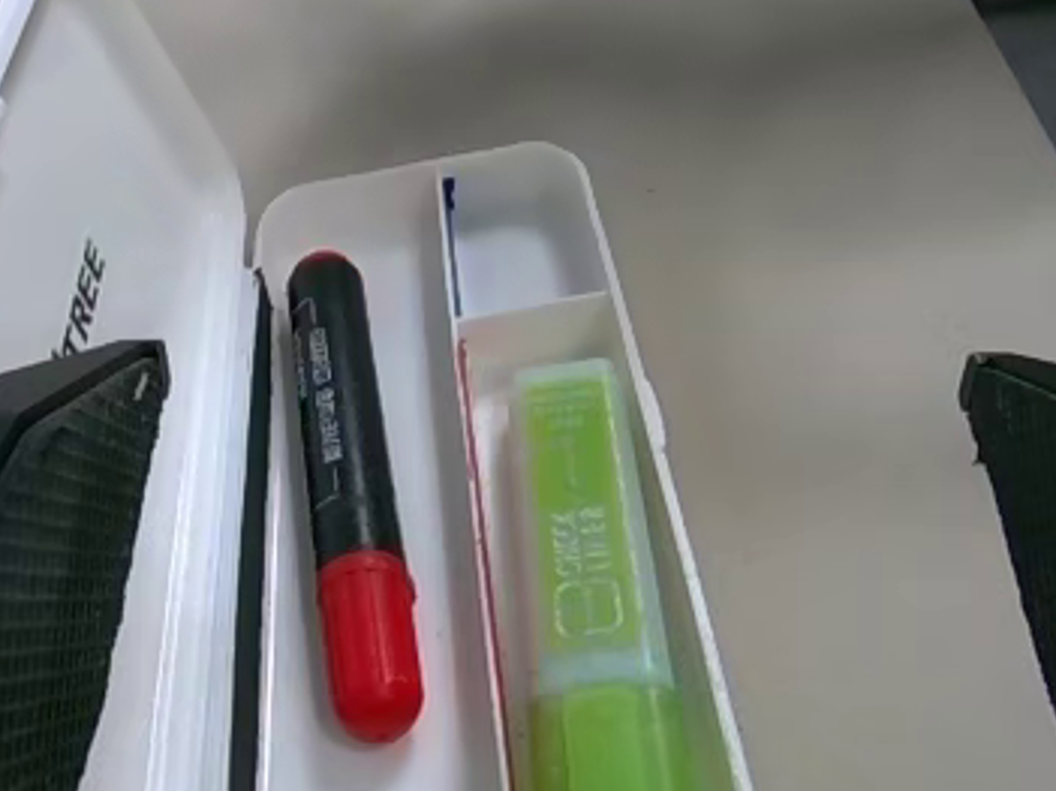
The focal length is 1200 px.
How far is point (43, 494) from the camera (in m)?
0.076
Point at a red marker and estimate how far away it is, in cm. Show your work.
Pixel: (365, 594)
Endpoints: (311, 501), (391, 492)
Size in the image = sqrt((391 - 311)^2 + (501 - 492)^2) = 81 px
True size: about 1.6 cm
Distance from the camera = focal length * true size / size in the image = 1200 * 1.6 / 81 = 23.7 cm
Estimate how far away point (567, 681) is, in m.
0.203
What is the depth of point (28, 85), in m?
0.220
